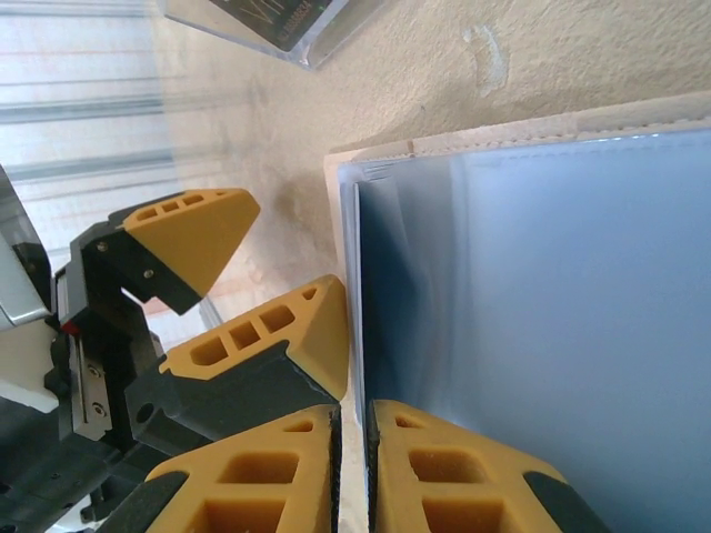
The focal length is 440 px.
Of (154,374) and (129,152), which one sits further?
(129,152)

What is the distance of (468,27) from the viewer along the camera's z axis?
8.7 cm

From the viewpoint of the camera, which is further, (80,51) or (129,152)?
(129,152)

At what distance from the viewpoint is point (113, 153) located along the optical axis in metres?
0.593

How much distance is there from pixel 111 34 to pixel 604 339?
66.0cm

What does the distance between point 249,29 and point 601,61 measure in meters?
0.107

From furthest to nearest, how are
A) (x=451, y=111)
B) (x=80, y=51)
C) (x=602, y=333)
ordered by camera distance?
(x=80, y=51) → (x=451, y=111) → (x=602, y=333)

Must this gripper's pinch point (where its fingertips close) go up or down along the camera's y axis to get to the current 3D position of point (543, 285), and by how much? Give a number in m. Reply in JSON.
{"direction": "up", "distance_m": 0.030}

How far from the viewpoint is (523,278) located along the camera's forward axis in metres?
0.083

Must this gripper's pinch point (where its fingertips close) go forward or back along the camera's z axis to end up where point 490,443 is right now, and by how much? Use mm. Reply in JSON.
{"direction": "back", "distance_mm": 22}

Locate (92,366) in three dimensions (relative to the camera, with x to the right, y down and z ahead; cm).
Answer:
(-9.6, 3.8, 16.0)

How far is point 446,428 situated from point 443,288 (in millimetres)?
36

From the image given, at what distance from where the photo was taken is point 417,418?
8.2 centimetres

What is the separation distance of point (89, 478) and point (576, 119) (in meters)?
0.184

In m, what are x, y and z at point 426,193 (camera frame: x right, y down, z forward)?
(0.017, -0.017, 0.104)

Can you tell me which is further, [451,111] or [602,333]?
[451,111]

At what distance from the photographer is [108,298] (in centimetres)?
19.0

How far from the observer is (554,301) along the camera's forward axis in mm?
77

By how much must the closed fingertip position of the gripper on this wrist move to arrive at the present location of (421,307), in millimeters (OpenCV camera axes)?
(17, -23, 21)

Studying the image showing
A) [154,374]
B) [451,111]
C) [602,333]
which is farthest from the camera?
[154,374]

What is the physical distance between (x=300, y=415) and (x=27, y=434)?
126mm

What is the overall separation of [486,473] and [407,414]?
2.0 cm

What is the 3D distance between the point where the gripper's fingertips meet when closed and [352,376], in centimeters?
6.6

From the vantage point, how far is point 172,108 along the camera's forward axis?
0.471 meters

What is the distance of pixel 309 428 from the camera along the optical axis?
7.9cm

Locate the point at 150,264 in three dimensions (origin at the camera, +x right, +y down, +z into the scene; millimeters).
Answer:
(-102, 1, 220)

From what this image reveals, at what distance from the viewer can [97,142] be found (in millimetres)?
580
